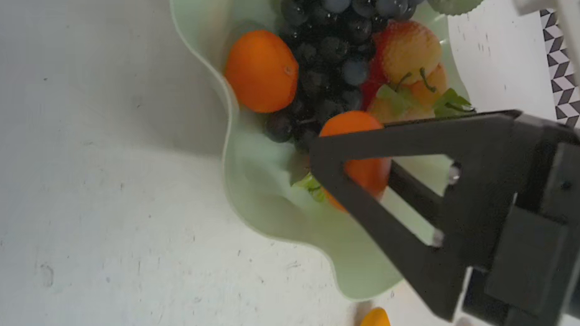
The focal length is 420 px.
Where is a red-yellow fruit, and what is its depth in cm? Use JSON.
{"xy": [410, 45], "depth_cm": 25.3}
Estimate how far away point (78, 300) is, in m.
0.165
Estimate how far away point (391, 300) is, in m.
0.309
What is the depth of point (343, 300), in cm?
27.5
